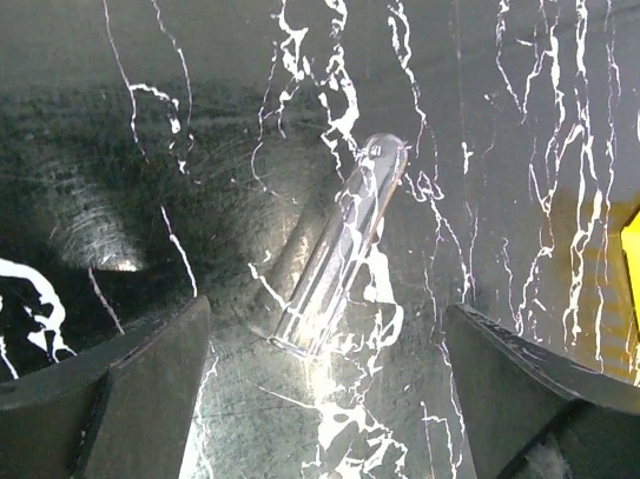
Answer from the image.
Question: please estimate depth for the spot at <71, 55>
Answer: 13.7 centimeters.

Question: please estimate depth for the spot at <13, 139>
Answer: 13.1 centimeters.

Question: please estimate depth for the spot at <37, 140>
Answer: 13.4 centimeters.

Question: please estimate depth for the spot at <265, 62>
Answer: 17.2 centimeters.

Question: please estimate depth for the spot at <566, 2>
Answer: 28.2 centimeters.

